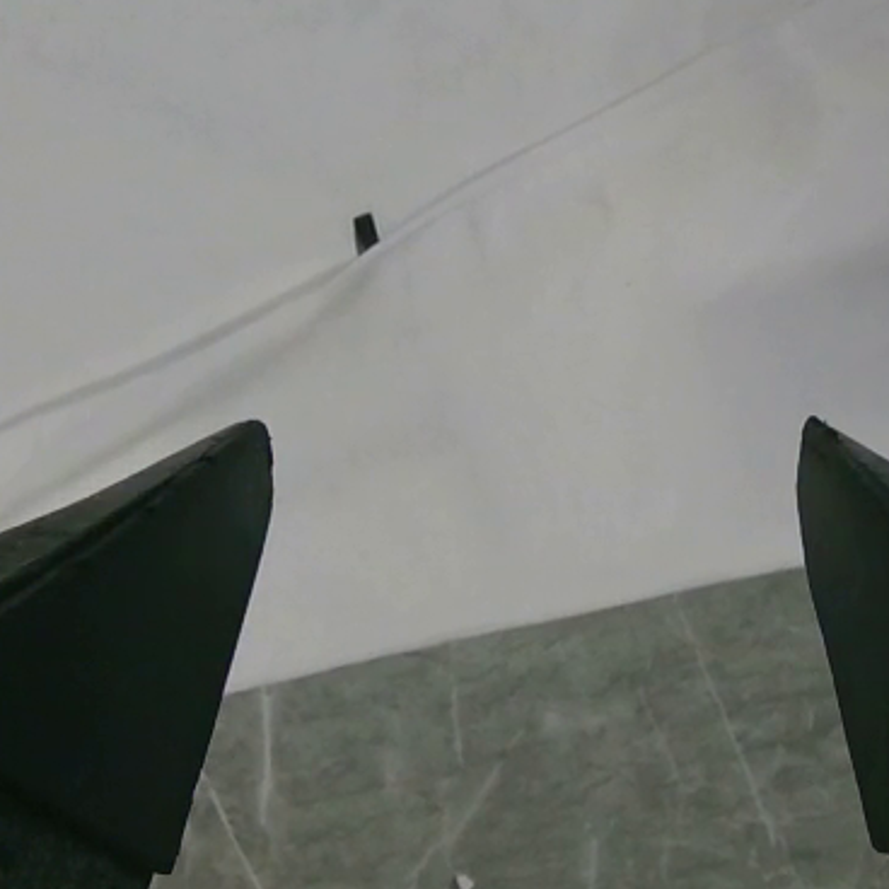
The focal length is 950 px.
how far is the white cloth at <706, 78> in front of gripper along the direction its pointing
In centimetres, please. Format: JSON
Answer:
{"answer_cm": 13.4}
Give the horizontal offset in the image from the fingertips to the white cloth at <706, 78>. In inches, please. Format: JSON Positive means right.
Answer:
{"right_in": 1.7}
